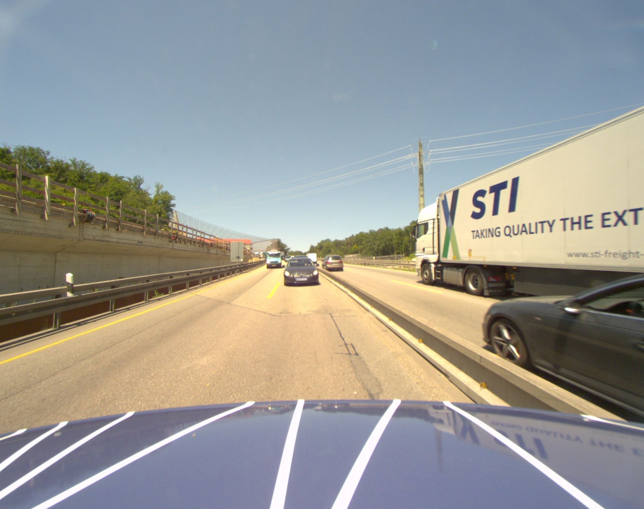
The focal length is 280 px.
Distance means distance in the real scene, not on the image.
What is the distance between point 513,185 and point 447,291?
536cm

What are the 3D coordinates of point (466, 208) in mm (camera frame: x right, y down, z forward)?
(5032, -1611, 10424)

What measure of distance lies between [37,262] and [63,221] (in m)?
1.97

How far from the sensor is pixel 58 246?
11007mm

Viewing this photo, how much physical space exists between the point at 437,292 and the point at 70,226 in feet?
51.9

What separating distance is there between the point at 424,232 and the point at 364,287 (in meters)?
3.88

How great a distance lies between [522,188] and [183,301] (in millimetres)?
11759

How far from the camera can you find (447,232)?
39.1 feet

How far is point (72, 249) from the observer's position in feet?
39.3

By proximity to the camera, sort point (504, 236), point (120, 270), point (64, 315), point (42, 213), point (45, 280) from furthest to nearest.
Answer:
point (120, 270), point (45, 280), point (42, 213), point (504, 236), point (64, 315)

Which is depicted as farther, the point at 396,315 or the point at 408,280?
the point at 408,280

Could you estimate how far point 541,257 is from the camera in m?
7.37

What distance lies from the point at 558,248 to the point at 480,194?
3.35 m

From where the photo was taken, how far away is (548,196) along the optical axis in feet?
23.5

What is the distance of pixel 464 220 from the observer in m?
10.6

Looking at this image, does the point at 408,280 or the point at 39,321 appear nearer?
the point at 39,321

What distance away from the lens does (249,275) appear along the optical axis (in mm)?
24898

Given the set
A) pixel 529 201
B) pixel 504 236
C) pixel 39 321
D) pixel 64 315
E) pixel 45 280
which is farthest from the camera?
pixel 45 280

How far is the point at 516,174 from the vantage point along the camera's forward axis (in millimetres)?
8095

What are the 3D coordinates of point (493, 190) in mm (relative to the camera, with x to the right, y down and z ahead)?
(5125, -1911, 9051)

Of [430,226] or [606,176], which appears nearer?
[606,176]

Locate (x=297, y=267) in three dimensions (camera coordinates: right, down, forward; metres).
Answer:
(-1.51, 0.77, 16.63)

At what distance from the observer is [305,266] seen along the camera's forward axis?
1637 centimetres
